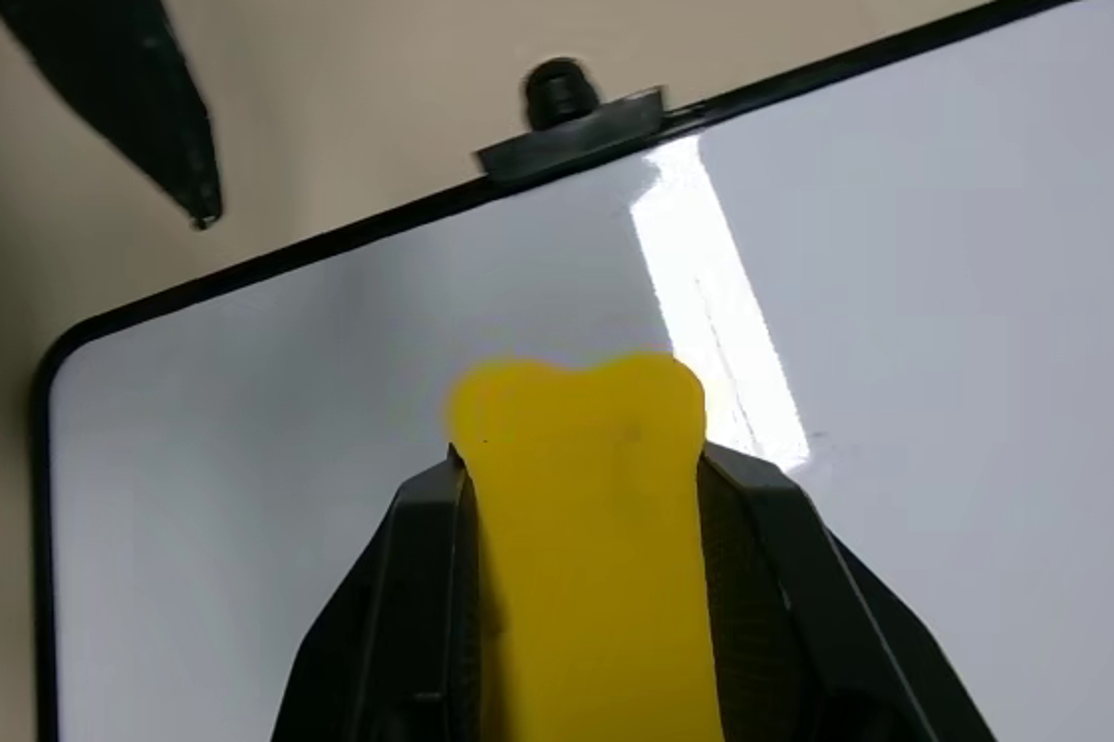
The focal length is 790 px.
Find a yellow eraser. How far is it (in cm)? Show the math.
Position in the image: (582, 588)
Edge pixels: (496, 632), (707, 609)
Apparent size = sqrt((707 - 496)^2 + (632 - 609)^2) = 212 px
Actual size: about 2.4 cm
Distance from the camera = focal length * actual size / apparent size = 790 * 2.4 / 212 = 8.9 cm
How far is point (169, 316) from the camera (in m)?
0.133
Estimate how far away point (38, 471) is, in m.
0.131
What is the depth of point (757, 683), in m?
0.072
